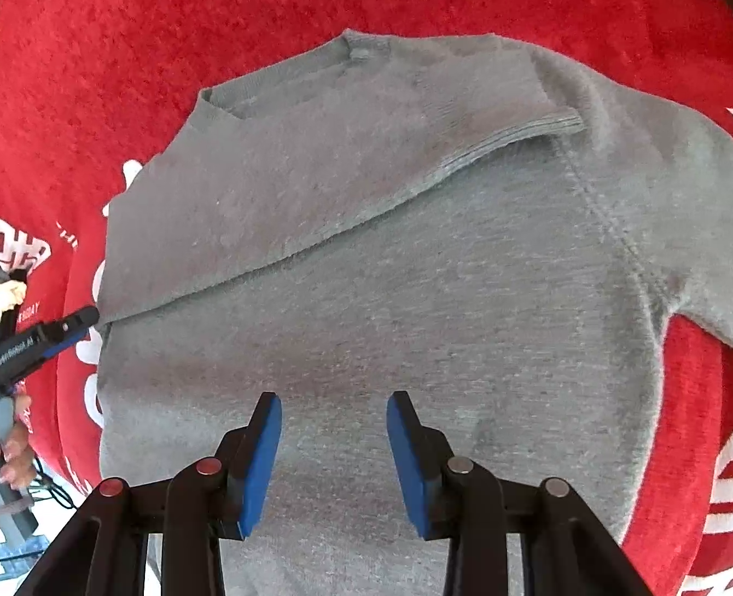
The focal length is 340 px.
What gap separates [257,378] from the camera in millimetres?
170

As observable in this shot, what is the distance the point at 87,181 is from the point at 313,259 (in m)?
0.381

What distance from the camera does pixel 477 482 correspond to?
6.5cm

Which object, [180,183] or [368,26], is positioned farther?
[180,183]

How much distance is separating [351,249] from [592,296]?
0.390 ft

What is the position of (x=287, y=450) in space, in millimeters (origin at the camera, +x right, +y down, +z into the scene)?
(-39, 78, 156)

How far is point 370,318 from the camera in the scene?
0.157 metres

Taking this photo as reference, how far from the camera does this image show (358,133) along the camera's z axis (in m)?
0.188

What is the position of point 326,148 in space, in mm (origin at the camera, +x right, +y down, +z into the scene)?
(-23, -94, 194)

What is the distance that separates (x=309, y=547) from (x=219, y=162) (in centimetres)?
27.3

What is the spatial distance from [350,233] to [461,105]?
100mm

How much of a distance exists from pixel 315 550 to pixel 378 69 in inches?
11.78

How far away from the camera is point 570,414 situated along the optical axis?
0.118m

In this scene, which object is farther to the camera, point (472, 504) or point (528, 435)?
point (528, 435)

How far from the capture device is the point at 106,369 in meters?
0.235

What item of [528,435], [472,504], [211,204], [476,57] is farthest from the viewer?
[211,204]

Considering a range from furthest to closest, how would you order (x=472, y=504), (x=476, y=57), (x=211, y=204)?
(x=211, y=204) > (x=476, y=57) > (x=472, y=504)

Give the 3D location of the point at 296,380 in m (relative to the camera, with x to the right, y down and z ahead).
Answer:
(-0.035, 0.041, 0.163)

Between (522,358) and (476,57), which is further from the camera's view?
(476,57)

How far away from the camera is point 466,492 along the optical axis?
0.205ft

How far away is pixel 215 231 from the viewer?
0.698 ft

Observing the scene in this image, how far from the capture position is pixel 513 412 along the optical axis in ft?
0.418

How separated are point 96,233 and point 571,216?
1.666 feet
